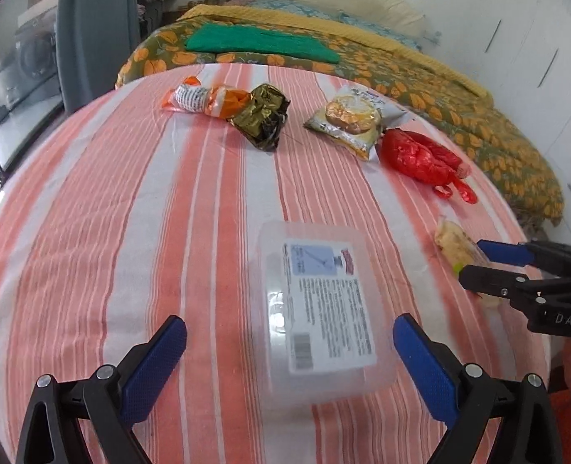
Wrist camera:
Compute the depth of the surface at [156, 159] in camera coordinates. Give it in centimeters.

19.4 cm

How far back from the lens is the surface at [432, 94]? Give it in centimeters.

55.8 cm

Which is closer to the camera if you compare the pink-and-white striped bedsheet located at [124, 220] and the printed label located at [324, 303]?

the printed label

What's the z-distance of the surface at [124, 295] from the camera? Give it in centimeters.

12.2 cm

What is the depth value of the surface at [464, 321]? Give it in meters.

0.154 m

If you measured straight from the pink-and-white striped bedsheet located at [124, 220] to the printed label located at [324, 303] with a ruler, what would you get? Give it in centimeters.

14.2 cm

